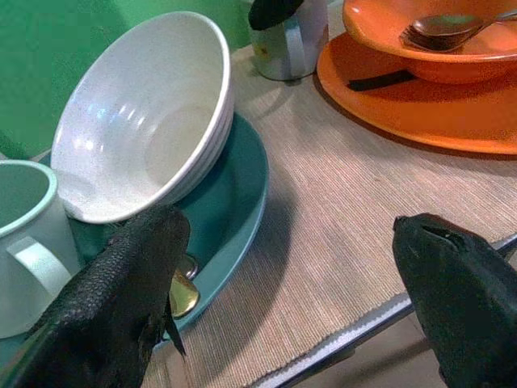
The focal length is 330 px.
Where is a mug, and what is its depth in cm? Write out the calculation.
Position in the image: (287, 48)
Opposite edges: (251, 40), (327, 40)
Size in pixels = 327 − 251 = 76 px
Physical size ≈ 6.6 cm
Depth = focal length × physical size ÷ size in pixels = 330 × 6.6 ÷ 76 = 28.7 cm
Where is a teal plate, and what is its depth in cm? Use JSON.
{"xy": [223, 209], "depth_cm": 21.9}
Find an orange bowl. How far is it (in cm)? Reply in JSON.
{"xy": [376, 23], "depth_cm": 26.7}
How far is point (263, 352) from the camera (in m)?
0.168
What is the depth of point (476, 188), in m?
0.188
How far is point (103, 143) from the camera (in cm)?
25.1
